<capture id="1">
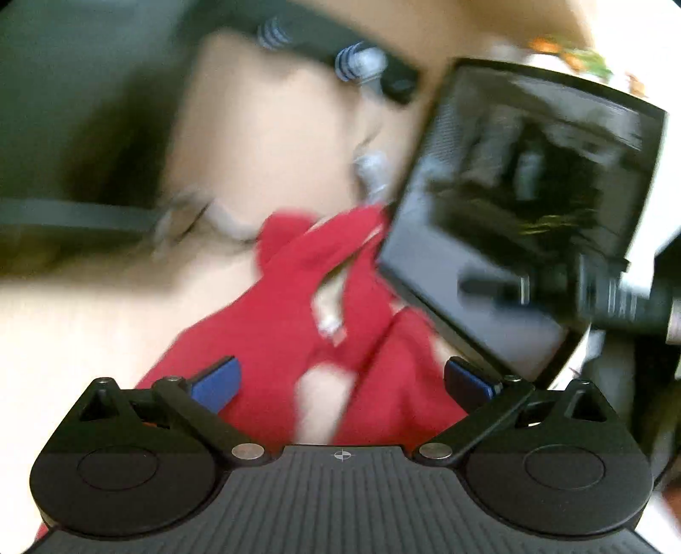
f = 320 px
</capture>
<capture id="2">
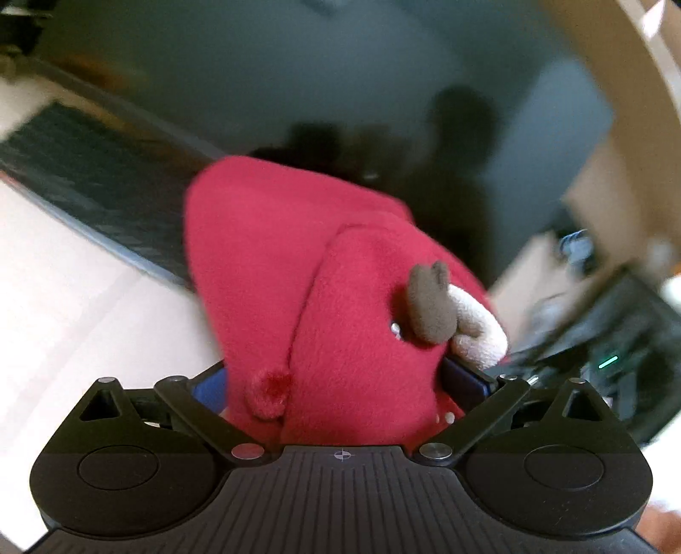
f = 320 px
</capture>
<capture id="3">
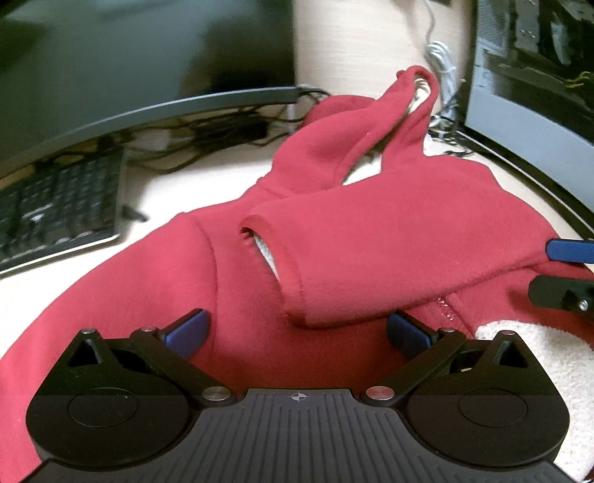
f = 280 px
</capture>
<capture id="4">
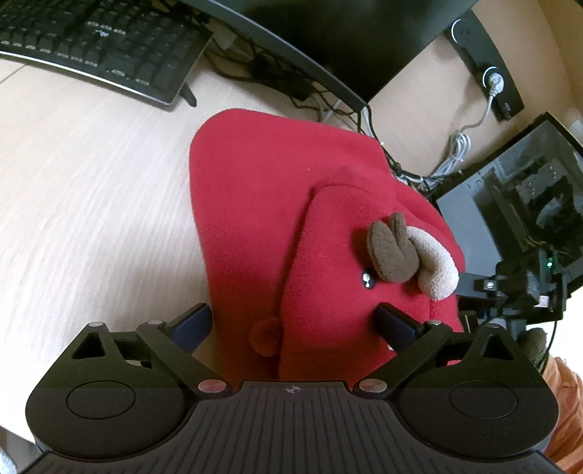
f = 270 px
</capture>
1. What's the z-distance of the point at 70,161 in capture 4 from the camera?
Around 13.5 cm
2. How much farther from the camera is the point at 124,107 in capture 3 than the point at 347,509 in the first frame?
15.5 cm
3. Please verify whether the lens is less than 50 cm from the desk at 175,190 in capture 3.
Yes
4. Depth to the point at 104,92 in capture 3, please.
Around 18.3 cm
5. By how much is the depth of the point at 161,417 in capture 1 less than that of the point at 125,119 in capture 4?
10.3 cm
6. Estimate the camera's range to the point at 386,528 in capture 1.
Around 3.9 cm
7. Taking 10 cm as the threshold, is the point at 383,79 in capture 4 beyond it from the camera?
Yes
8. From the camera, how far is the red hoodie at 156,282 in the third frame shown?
Around 14.6 cm
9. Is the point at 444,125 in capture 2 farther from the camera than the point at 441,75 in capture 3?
No
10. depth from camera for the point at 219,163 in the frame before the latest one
Around 33.8 cm
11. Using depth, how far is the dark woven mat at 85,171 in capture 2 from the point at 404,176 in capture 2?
Around 34.9 cm
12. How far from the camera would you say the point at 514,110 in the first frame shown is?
Around 33.0 cm
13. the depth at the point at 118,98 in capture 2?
Around 26.9 cm
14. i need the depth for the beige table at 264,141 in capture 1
Around 40.0 cm
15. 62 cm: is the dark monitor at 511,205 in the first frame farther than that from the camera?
No
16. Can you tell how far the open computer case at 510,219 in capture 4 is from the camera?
Around 40.5 cm
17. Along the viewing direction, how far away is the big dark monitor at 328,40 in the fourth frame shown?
Around 22.6 cm
